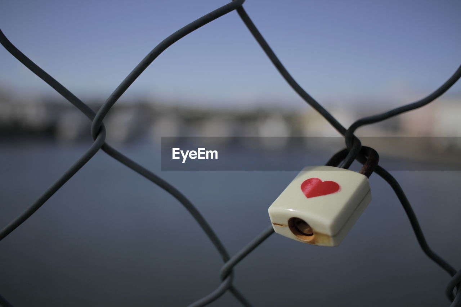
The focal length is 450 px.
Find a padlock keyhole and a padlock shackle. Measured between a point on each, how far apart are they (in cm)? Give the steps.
Padlock keyhole: at (301, 229), depth ≈ 12.5 cm
Padlock shackle: at (364, 152), depth ≈ 14.5 cm
Offset across the image ≈ 3.2 cm
Depth offset = 14.5 − 12.5 = 2.0 cm
Distance = √(offset across the image² + depth offset²) = √(3.2² + 2.0²) = 3.8 cm
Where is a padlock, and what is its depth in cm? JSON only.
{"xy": [323, 202], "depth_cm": 11.9}
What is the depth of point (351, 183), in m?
0.123
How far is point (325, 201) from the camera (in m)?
0.119
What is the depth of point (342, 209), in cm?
11.7
